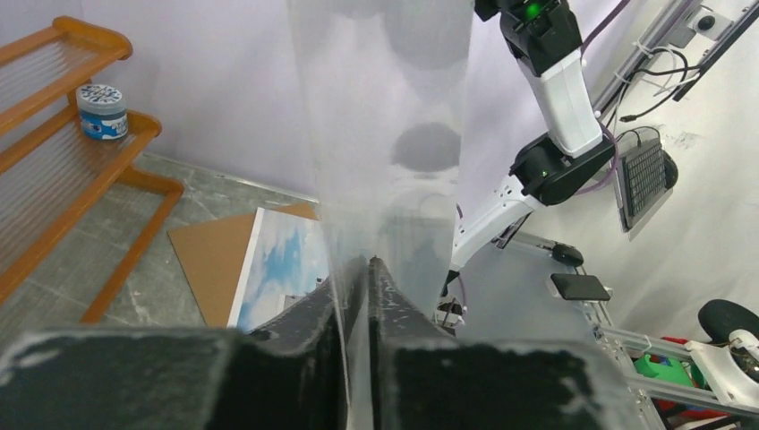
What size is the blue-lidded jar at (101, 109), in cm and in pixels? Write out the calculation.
True span: about 8.7 cm
Opposite edges: (99, 84), (105, 139)
Span in the image = sqrt((105 - 99)^2 + (139 - 84)^2) = 55 px
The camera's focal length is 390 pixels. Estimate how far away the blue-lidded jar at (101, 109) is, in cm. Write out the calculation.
Depth = focal length * true span / span in the image = 390 * 8.7 / 55 = 61.7 cm
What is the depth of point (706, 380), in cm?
89.0
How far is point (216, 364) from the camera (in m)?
0.033
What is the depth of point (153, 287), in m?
0.648
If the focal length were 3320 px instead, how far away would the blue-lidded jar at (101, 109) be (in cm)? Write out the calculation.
Depth = focal length * true span / span in the image = 3320 * 8.7 / 55 = 525.2 cm
